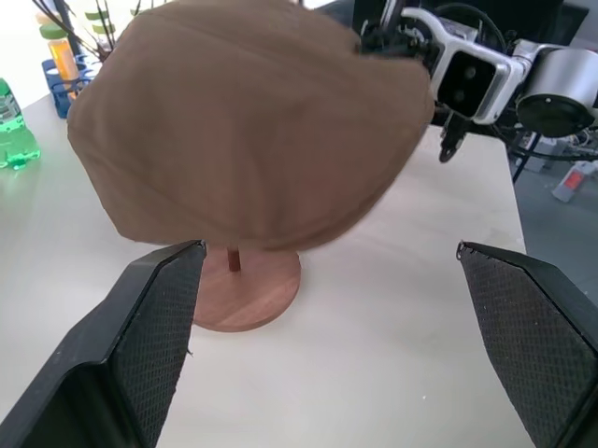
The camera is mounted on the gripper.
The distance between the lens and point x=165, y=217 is 22.9 centimeters.
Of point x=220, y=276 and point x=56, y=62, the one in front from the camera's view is point x=220, y=276.
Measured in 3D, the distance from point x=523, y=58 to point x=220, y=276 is 35.0 centimeters.
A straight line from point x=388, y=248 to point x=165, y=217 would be 27.7 centimeters long.
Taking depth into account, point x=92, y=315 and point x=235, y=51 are 18.3 centimeters apart.
